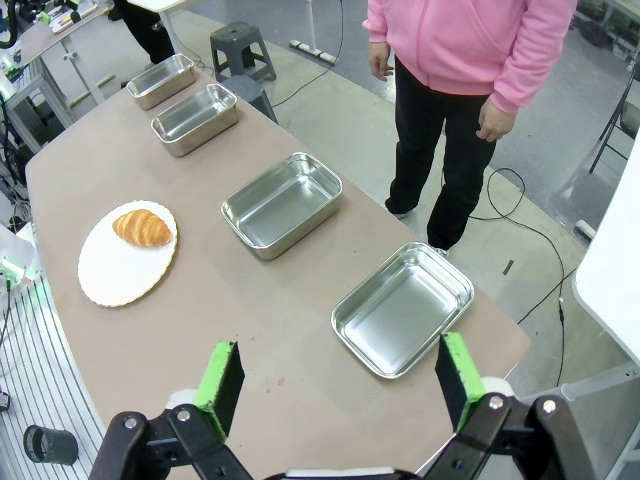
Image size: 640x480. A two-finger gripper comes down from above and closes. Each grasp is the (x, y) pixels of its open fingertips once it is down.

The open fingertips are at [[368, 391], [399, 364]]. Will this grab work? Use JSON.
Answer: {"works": false, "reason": "off_balance"}

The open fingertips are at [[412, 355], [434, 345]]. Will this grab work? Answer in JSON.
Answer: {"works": false, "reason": "too_narrow"}

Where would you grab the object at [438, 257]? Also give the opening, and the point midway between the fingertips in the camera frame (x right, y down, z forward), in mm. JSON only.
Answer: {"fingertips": [[432, 324], [451, 335]], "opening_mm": 32, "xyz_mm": [172, 117, 482]}

